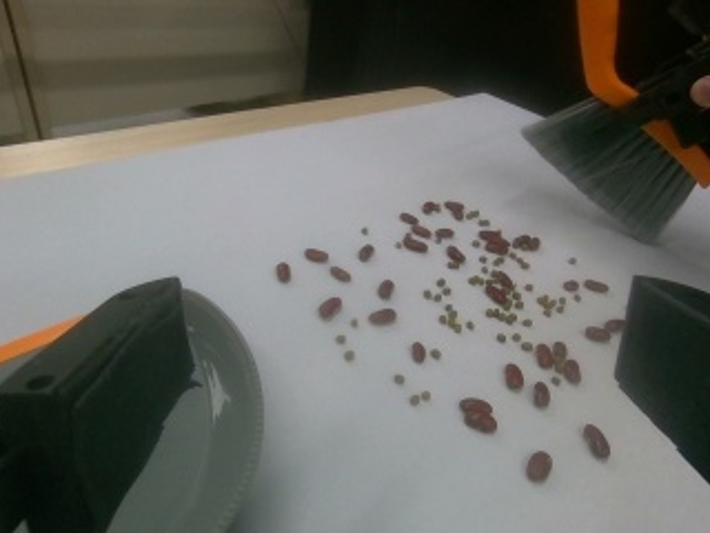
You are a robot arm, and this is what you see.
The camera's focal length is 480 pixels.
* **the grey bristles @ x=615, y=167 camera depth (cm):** 36.7
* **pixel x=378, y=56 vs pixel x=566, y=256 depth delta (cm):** 104.3
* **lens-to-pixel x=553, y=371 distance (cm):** 25.6
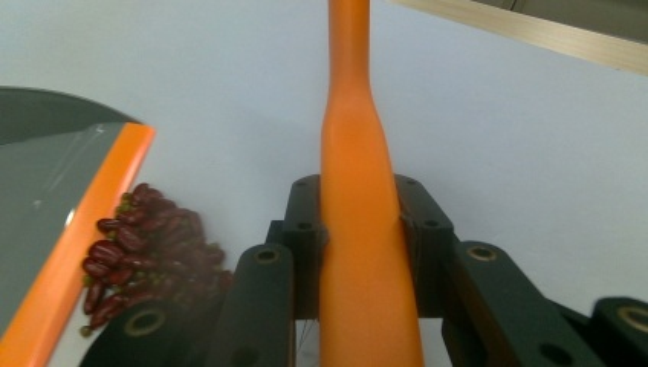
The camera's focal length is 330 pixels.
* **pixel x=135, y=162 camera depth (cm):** 18.7
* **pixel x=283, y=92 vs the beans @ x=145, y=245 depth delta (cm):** 8.0
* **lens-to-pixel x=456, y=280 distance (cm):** 6.8
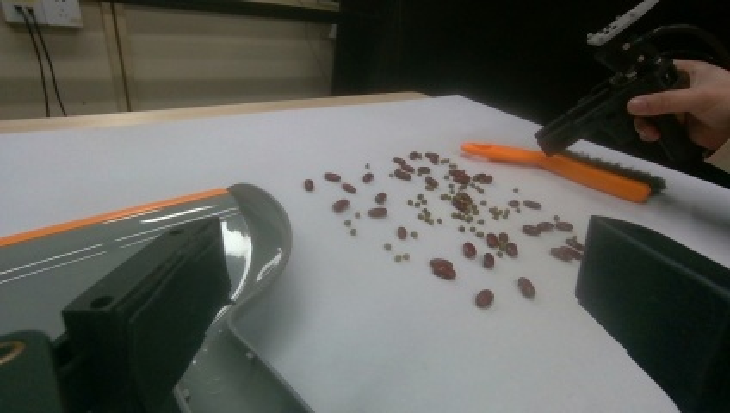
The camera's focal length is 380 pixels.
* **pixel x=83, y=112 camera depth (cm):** 121.5
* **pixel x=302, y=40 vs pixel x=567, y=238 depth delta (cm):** 132.1
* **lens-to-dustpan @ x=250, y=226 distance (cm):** 25.2
